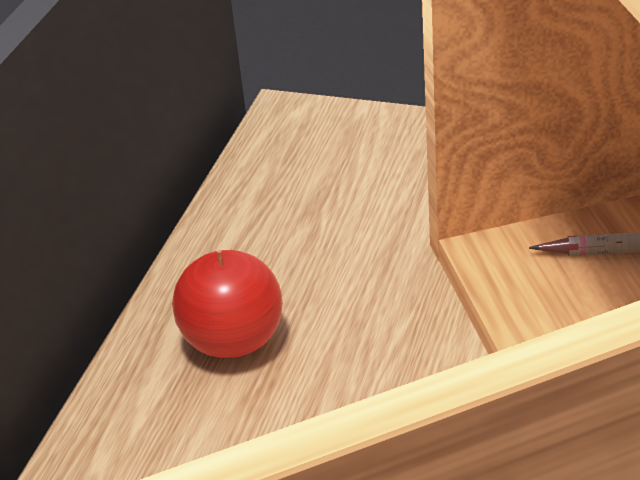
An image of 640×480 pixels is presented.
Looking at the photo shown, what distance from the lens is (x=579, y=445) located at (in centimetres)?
33.8

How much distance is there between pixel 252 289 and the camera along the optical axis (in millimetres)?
760

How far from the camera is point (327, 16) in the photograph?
2.35 m

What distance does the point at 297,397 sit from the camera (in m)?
0.76

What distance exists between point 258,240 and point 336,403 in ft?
0.52

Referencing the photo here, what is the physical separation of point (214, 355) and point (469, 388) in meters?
0.47

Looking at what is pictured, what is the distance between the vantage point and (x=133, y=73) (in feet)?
2.79

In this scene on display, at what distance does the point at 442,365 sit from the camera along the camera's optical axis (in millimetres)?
774

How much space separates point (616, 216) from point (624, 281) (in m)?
0.06

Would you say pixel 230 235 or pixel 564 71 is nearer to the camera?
pixel 564 71

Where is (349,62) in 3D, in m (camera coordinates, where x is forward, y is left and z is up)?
(2.226, -0.049, 0.295)

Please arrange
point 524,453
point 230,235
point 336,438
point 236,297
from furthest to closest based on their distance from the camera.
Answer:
point 230,235, point 236,297, point 524,453, point 336,438

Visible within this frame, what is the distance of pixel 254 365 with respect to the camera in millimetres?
786

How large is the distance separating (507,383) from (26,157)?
1.552ft

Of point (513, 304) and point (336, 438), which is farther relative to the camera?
point (513, 304)

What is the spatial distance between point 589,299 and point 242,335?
0.20 m

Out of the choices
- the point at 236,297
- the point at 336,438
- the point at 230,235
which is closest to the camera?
the point at 336,438

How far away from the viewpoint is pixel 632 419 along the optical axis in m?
0.34

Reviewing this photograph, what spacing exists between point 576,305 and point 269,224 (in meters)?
0.22

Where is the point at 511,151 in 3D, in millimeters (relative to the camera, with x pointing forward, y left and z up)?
(808, -116, 53)

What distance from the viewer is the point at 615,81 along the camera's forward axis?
79.6 cm

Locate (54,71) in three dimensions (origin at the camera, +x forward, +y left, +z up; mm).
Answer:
(752, 149, 95)

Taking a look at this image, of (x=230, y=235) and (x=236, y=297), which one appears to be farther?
(x=230, y=235)
